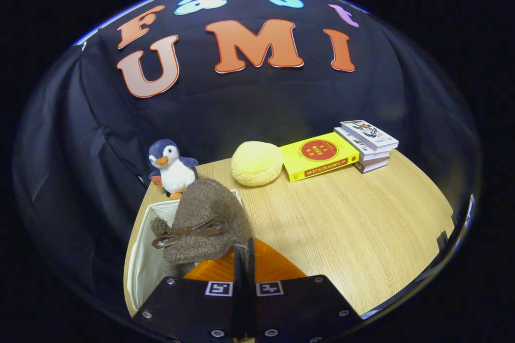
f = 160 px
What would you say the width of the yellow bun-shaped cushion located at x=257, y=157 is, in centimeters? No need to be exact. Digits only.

15

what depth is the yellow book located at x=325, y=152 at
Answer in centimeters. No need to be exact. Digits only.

49

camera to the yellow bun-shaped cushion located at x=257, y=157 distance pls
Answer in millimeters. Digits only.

442

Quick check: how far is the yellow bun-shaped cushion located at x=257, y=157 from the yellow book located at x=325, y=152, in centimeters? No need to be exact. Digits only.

24

